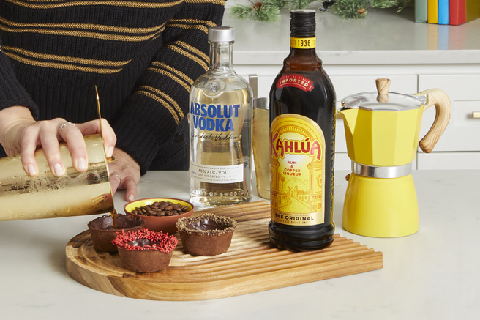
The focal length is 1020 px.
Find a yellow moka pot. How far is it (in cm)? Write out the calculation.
Position in the image: (386, 157)
Opposite edges: (372, 236), (389, 80)
Span in pixels = √((389 − 372)² + (236 − 80)²) = 157 px
Physical span ≈ 20.2 cm
Distance from the camera = focal length × physical span / span in pixels = 1020 × 20.2 / 157 = 131.2 cm
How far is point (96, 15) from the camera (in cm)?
165.4
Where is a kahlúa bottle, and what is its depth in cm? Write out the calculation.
Position in the image: (301, 143)
Opposite edges: (301, 249), (304, 9)
Span in pixels = √((304 − 301)² + (249 − 9)²) = 240 px
Physical span ≈ 28.7 cm
Distance from the camera = focal length × physical span / span in pixels = 1020 × 28.7 / 240 = 122.0 cm
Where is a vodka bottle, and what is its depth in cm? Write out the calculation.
Position in the image: (219, 128)
Opposite edges: (219, 204), (221, 27)
Span in pixels = √((221 − 219)² + (204 − 27)²) = 177 px
Physical span ≈ 24.8 cm
Distance from the camera = focal length × physical span / span in pixels = 1020 × 24.8 / 177 = 142.9 cm
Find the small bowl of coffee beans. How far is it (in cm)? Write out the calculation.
Position in the image: (159, 212)
Opposite edges: (124, 210), (192, 214)
Span in pixels = √((192 − 124)² + (214 − 210)²) = 68 px
Physical span ≈ 8.7 cm
Distance from the camera = focal length × physical span / span in pixels = 1020 × 8.7 / 68 = 130.5 cm
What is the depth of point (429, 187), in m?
1.52
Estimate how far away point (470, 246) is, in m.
1.29
